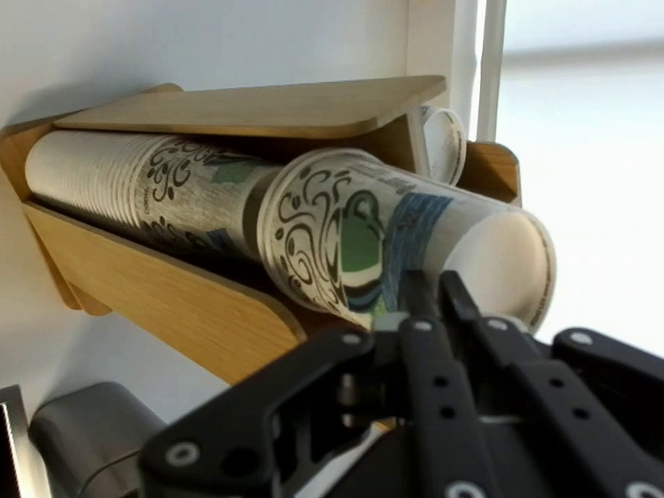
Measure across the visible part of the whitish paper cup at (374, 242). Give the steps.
Actual size ≈ 13.0 cm
Edges: (263, 202), (546, 306)
Size in pixels = √((546 − 263)² + (306 − 202)²) = 302 px
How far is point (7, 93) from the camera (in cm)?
52.3
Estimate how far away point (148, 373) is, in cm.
69.7
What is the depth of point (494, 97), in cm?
94.8
